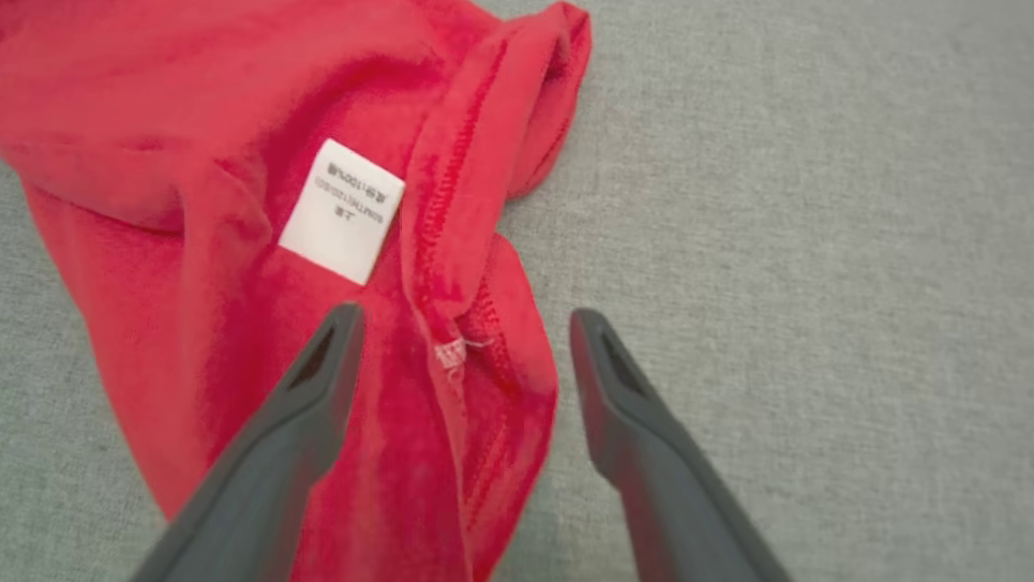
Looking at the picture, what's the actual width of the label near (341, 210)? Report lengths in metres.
It's about 0.025 m across.
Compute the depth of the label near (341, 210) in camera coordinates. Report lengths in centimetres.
13.9 cm, roughly.
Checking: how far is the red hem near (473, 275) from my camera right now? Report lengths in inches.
Maybe 5.3 in.
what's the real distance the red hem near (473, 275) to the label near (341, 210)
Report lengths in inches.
Somewhere around 1.5 in.
